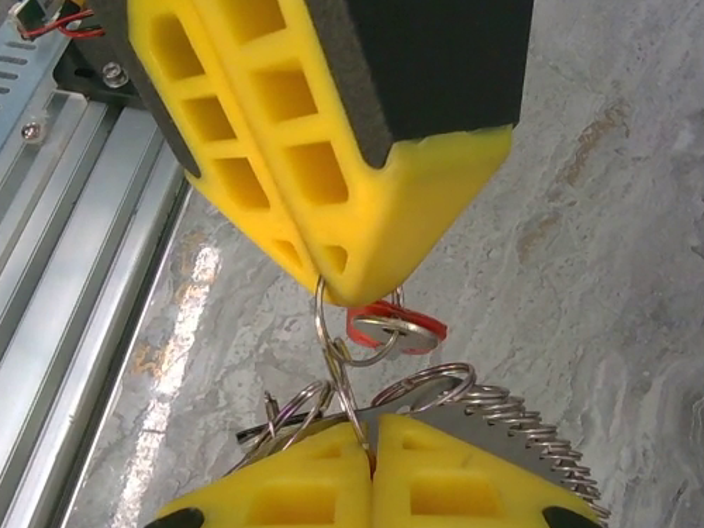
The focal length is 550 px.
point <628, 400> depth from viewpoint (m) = 0.237
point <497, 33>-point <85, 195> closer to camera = point <497, 33>
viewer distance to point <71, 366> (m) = 0.239
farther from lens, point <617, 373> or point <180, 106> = point <617, 373>
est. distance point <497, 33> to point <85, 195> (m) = 0.245
